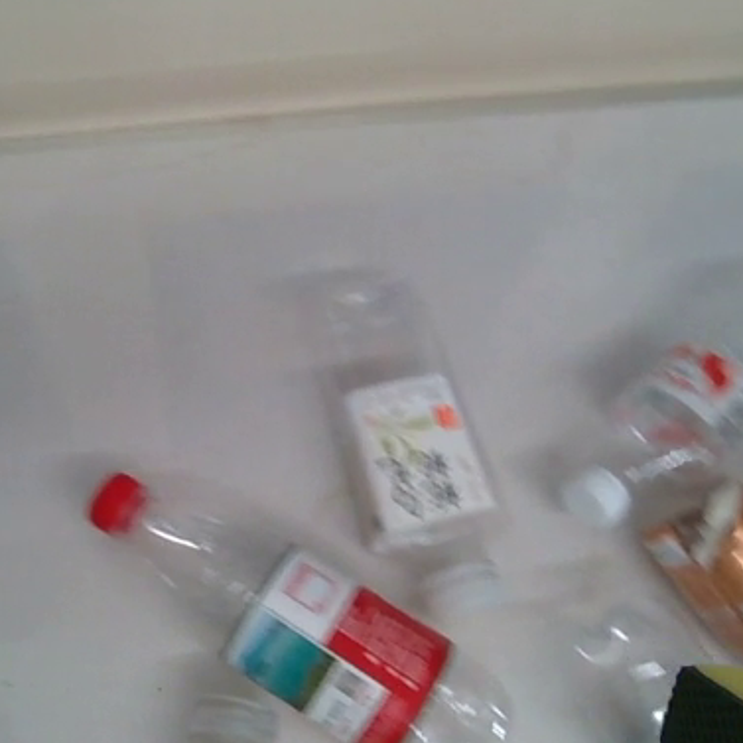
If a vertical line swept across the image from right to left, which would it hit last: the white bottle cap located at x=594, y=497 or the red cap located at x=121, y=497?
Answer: the red cap
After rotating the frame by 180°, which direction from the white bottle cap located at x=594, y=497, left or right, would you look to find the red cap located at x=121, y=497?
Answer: right
